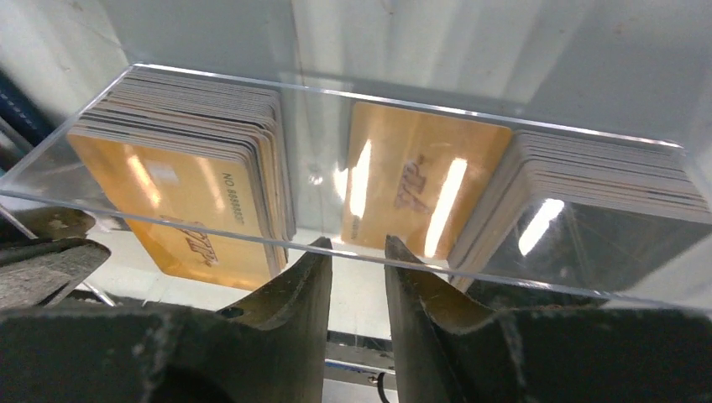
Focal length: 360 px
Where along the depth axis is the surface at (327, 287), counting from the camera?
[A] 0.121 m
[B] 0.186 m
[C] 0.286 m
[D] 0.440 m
[A]
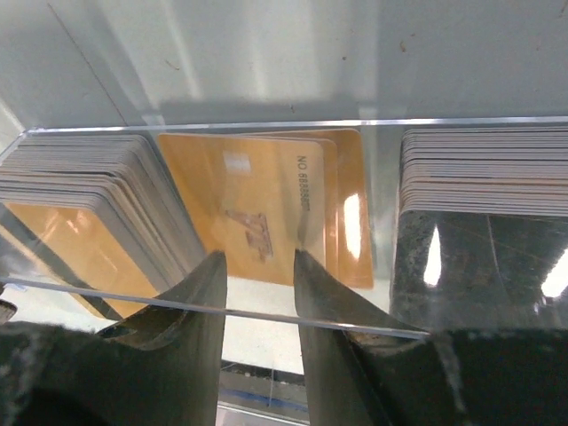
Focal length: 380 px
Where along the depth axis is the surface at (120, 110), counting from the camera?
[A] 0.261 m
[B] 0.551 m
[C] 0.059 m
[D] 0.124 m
[D]
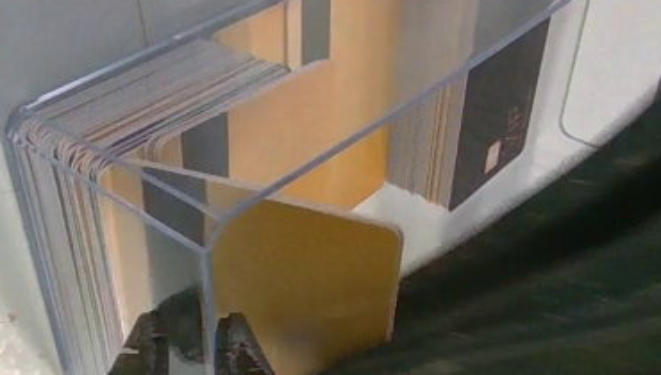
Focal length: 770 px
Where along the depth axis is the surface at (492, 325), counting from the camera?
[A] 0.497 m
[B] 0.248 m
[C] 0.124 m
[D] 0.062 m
[C]
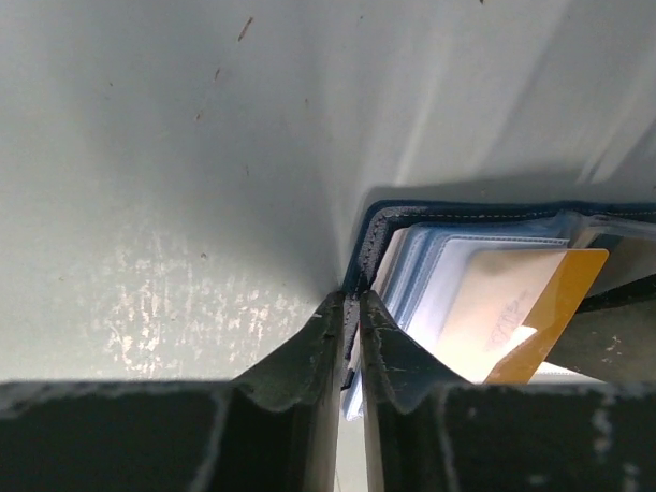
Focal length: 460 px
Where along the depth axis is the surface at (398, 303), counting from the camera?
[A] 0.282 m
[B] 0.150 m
[B]
